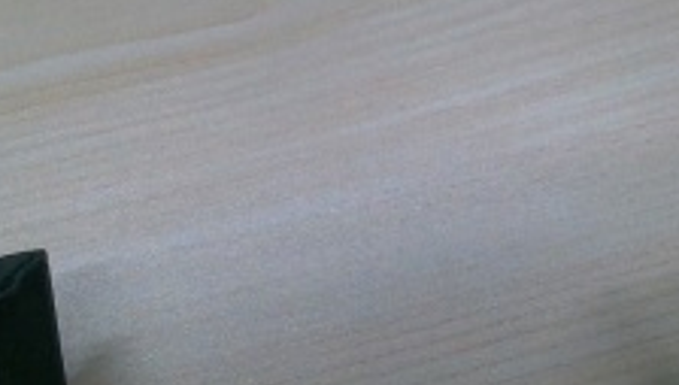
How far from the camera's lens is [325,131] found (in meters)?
0.12

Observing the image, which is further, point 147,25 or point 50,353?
point 147,25

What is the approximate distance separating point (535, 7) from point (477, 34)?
0.01m

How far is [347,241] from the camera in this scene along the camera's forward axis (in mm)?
110

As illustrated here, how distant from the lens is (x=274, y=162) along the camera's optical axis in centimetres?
11.8

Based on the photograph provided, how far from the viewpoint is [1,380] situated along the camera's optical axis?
0.07 meters

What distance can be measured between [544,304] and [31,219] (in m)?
0.09

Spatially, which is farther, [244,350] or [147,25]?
[147,25]

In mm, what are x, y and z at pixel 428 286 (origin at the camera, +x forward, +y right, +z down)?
(107, 14, 15)

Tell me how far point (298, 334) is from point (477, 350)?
0.03 metres

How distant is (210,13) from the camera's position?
0.14 m

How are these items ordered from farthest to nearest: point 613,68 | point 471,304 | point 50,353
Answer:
1. point 613,68
2. point 471,304
3. point 50,353

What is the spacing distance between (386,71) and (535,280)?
1.90 inches

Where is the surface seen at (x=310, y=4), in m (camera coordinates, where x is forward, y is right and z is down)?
(0.136, -0.006, -0.038)

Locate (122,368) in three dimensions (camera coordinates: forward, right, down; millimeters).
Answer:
(99, -34, 27)

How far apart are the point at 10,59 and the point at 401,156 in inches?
3.08

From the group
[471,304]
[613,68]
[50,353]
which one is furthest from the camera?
[613,68]

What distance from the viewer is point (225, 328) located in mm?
103

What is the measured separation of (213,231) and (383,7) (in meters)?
0.06

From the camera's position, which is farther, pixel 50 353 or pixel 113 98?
pixel 113 98

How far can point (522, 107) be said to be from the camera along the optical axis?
125 millimetres

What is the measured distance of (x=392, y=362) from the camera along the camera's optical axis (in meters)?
0.10

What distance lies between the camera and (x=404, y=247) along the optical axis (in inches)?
4.33
